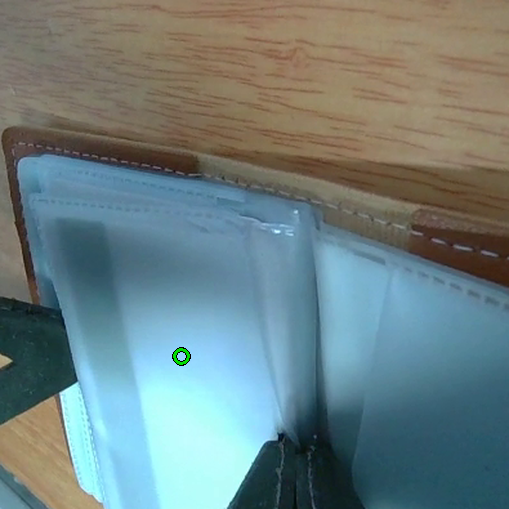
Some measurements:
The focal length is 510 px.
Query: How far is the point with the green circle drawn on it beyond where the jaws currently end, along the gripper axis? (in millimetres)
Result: 8 millimeters
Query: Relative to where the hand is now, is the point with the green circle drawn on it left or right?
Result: Left
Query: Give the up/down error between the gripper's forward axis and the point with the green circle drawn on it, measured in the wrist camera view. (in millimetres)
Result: 20 millimeters up
